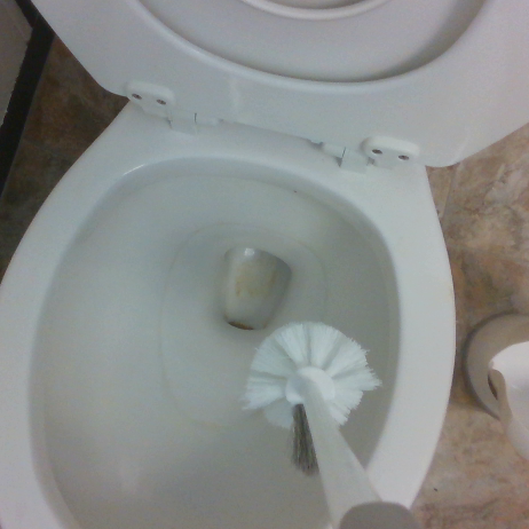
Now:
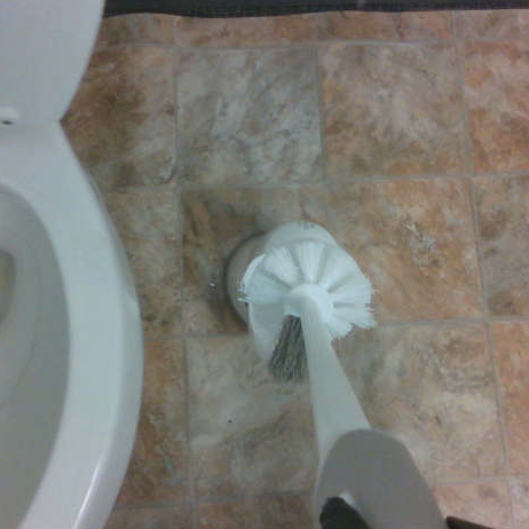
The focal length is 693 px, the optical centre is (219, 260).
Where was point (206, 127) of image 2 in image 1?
[483, 190]
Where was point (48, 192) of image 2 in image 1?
[403, 231]
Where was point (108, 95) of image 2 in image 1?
hidden
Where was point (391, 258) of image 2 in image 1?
out of view
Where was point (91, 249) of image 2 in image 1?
[433, 296]
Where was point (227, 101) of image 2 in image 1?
[511, 170]
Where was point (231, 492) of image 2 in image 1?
out of view
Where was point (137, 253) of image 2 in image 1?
hidden
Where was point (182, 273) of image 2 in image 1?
hidden
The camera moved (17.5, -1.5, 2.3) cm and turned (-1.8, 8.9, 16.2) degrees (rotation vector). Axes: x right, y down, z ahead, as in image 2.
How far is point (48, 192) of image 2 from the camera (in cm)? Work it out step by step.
Match in image 1: (403, 231)
Lens distortion: small
With the camera's turn undone = (403, 231) rotated by (1.8, -8.9, -16.2) degrees = (275, 176)
Parallax in x = 275 - 48 = 227 px
Pixels from centre = 275 - 219 = 56 px
Depth = (focal length * move right - pixels from centre * move ahead) / parallax = (693 * 17.5 - 56 * 2.3) / 227 = (12127.5 - 128.8) / 227 = 11998.7 / 227 = 52.9 cm
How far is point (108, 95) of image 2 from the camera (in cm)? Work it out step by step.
Match in image 1: hidden, so can't triangulate
Depth by eye: about 93.3 cm
